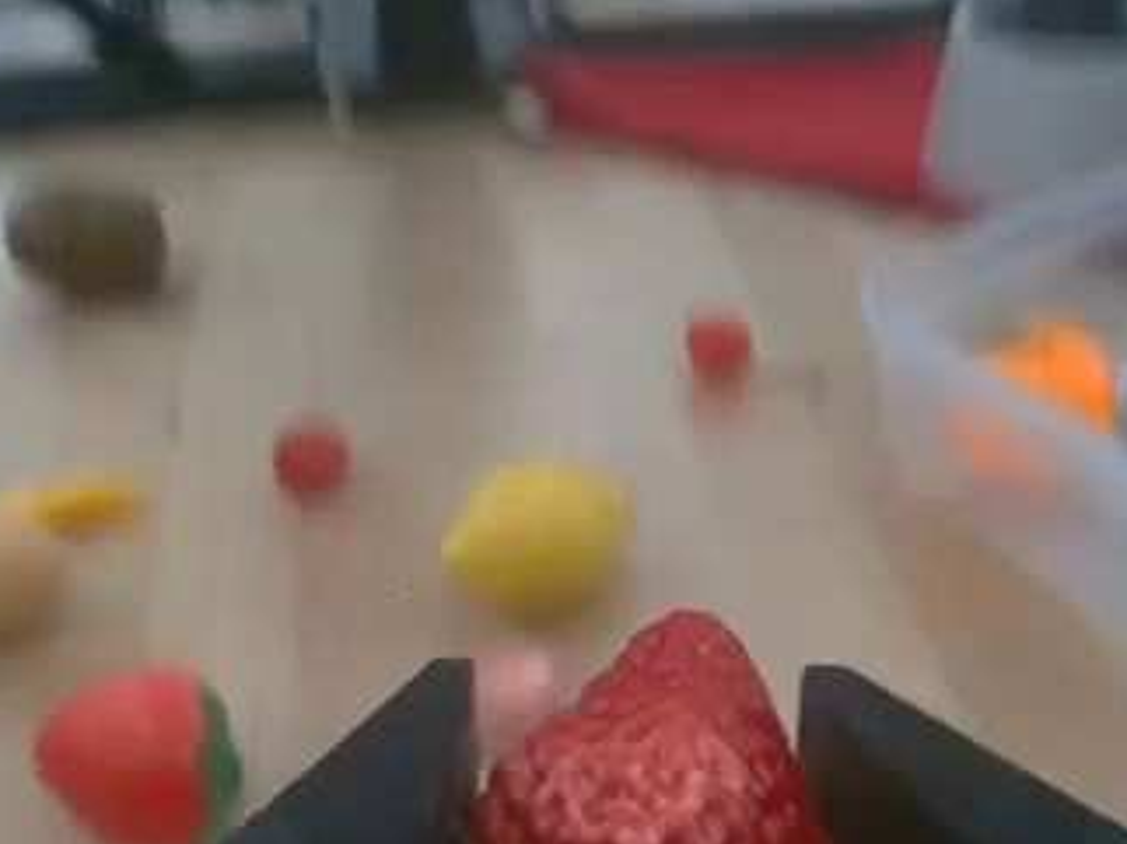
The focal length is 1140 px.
the yellow lemon at (544, 523) depth estimate: 33.0 centimeters
the yellow lemon at (544, 523) grasp width: 4.8 centimeters
